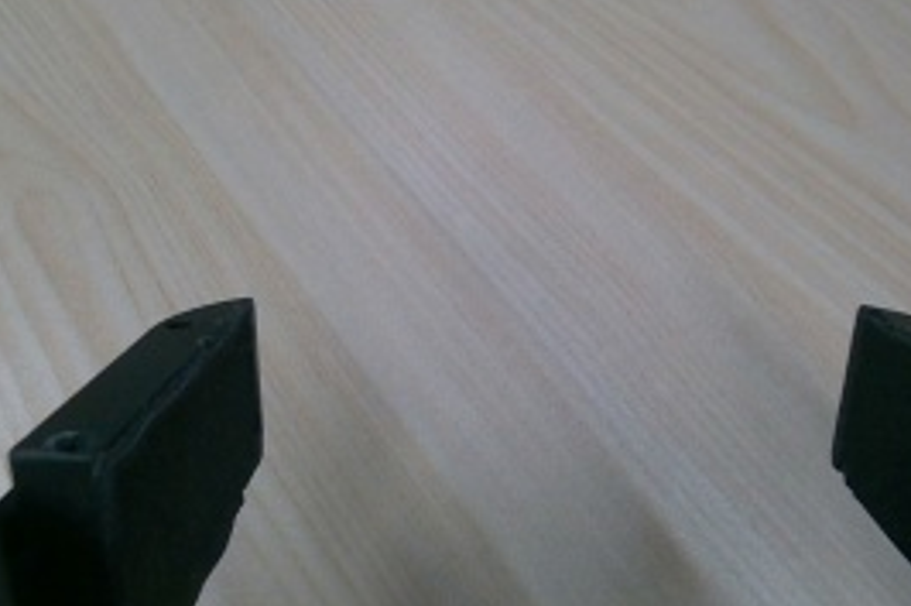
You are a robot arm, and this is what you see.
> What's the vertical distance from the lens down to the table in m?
0.135 m
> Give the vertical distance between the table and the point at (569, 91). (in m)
0.000 m
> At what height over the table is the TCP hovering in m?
0.034 m
